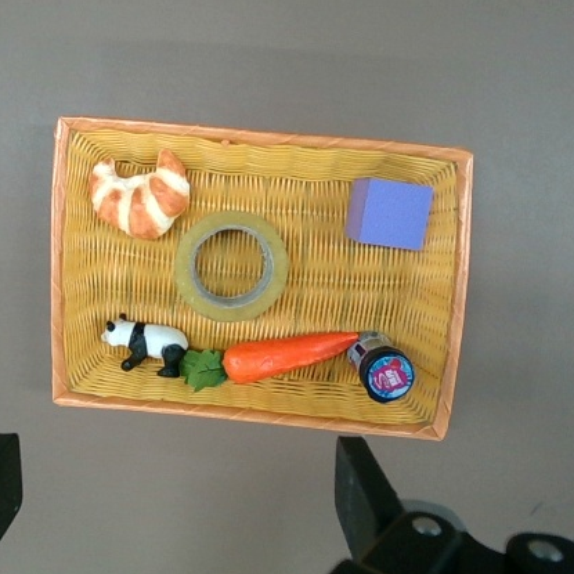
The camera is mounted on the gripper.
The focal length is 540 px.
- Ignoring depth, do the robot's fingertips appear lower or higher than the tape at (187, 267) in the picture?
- lower
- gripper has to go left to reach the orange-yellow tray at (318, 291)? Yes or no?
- no
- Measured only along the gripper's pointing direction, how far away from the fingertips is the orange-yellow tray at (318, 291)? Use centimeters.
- 41.4 centimeters
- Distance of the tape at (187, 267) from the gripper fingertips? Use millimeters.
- 371 millimeters
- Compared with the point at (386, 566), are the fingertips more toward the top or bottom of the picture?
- top
